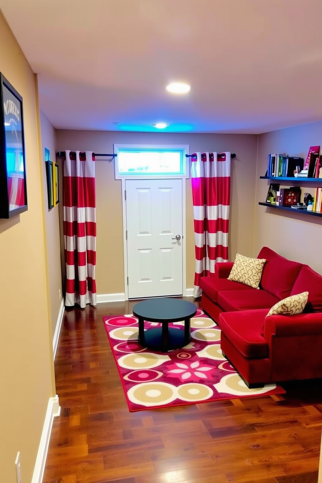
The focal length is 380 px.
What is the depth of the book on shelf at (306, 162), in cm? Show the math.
Opposite edges: (315, 145), (307, 169)
Real size ~ 28.1 cm
Apparent size = sqrt((315 - 307)**2 + (169 - 145)**2) = 25 px
Depth = focal length * real size / apparent size = 380 * 28.1 / 25 = 427.1 cm
